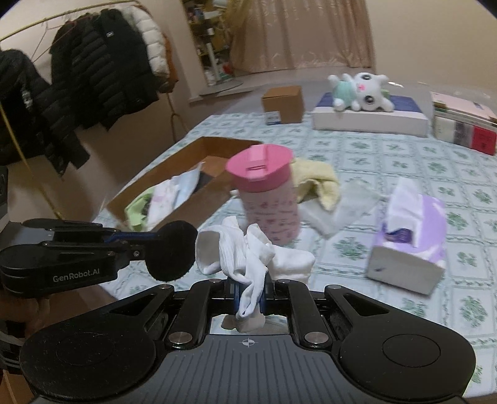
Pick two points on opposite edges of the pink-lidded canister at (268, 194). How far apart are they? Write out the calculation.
Actual span ≈ 7.5 cm
Opposite edges: (240, 197), (294, 192)
Span in the image = √((294 - 240)² + (197 - 192)²) = 54 px
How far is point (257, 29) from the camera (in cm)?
172.4
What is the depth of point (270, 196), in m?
0.301
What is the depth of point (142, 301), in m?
0.078
